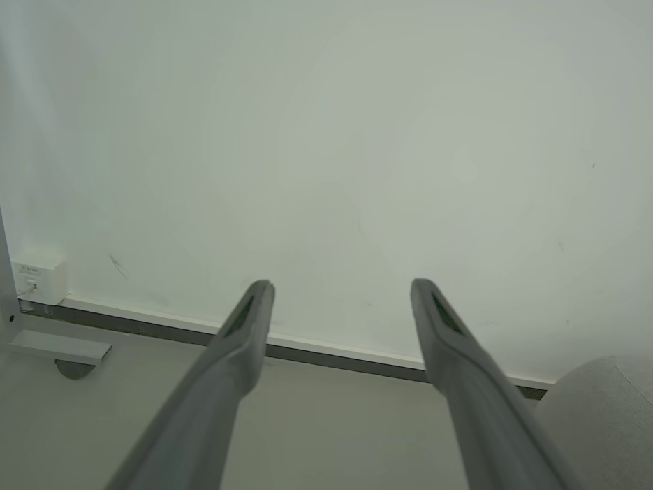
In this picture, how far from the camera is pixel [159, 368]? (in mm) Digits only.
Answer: 706
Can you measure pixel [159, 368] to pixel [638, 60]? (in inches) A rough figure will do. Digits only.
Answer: 42
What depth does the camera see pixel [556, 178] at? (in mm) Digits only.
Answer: 642
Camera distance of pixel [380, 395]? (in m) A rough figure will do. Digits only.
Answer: 0.78
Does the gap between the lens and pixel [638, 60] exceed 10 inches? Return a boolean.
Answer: True
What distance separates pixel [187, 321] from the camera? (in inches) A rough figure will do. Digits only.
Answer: 30
